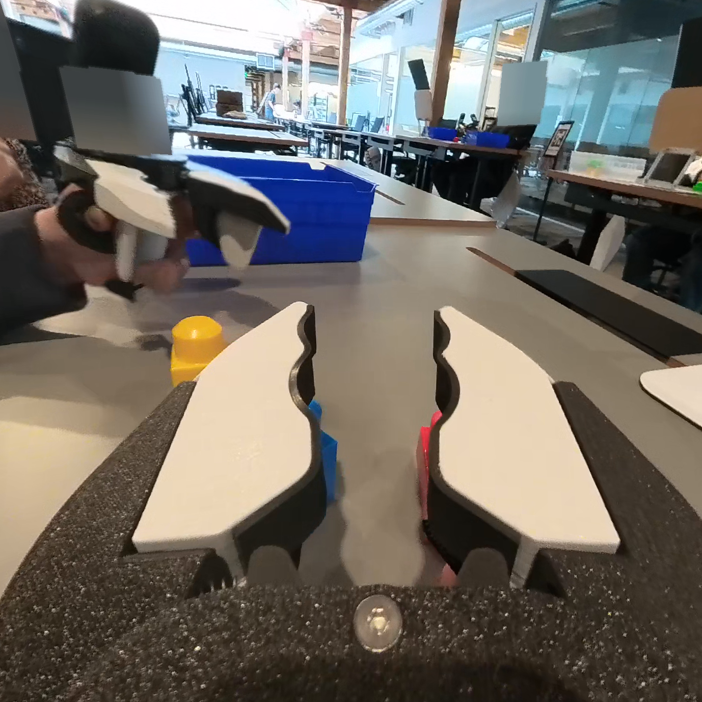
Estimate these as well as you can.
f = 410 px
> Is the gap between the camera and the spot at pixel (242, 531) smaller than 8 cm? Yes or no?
Yes.
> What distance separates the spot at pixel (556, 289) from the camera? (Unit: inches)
20.7
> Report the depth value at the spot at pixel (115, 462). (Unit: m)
0.077
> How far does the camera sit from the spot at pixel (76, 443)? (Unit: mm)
236
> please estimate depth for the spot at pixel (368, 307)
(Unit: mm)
426
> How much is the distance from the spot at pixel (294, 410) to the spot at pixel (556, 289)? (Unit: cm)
53.3
